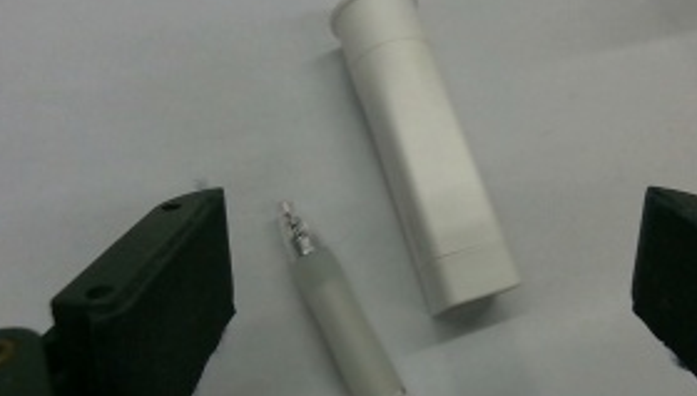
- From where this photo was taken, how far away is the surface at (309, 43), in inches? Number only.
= 6.6
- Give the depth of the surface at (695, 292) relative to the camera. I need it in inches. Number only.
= 3.1
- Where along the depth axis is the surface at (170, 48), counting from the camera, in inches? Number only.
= 6.5
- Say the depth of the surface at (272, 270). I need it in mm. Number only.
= 143
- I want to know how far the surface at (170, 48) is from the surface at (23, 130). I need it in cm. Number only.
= 4.5
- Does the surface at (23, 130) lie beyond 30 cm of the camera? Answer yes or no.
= no
